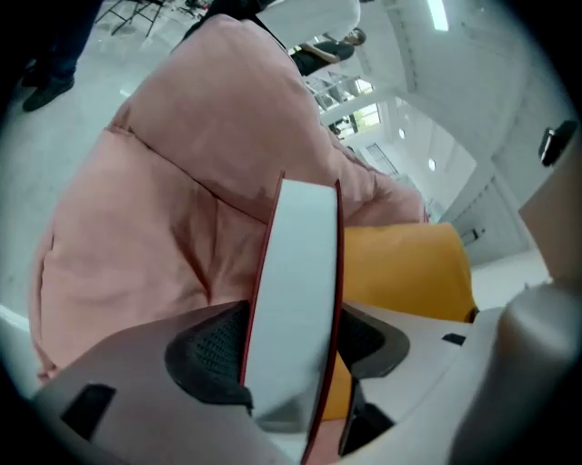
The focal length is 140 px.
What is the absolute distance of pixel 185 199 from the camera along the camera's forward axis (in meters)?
0.119

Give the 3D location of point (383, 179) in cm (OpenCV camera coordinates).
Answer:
(23.2, -13.8, 29.1)

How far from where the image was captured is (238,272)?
175 mm

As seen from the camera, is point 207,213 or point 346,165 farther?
point 346,165

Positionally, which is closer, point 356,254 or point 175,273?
point 175,273

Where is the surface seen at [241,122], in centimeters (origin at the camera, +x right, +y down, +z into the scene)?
(-4.1, -9.5, 9.3)

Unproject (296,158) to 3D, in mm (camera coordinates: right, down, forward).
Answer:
(6, -83, 138)

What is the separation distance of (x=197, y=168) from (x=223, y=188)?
0.035m

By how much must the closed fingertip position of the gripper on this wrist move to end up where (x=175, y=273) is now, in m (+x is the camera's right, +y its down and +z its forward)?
(-0.116, -0.016, -0.004)

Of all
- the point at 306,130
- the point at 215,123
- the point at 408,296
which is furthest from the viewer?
the point at 408,296

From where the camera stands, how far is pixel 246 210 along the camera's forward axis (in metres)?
0.179

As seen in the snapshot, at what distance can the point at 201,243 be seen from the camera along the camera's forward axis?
0.136 m

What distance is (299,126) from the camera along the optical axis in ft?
0.367

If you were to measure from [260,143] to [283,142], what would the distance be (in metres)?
0.023

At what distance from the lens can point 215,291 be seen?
149 mm

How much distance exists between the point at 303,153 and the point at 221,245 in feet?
0.474

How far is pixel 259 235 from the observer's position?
0.206 m

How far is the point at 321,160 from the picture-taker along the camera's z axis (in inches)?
5.94

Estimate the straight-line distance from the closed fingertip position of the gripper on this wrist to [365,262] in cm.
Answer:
15.1

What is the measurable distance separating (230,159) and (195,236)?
8.7cm

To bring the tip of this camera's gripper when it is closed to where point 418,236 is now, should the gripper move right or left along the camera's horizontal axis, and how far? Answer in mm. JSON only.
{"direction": "right", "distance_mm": 257}

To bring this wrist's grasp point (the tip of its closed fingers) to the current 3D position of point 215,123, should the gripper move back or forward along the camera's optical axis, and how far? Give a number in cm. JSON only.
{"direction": "back", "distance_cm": 2.1}

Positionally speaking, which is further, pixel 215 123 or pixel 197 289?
pixel 197 289

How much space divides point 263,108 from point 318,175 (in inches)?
3.89

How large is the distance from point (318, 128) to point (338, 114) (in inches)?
134.88

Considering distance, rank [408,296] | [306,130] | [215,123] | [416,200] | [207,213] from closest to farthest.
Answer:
[215,123] → [306,130] → [207,213] → [408,296] → [416,200]

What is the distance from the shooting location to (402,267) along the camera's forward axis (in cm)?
19.5
